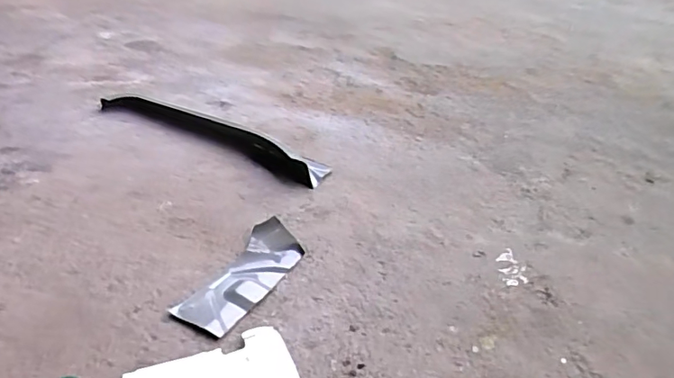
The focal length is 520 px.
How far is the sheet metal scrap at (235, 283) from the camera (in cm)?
102.1
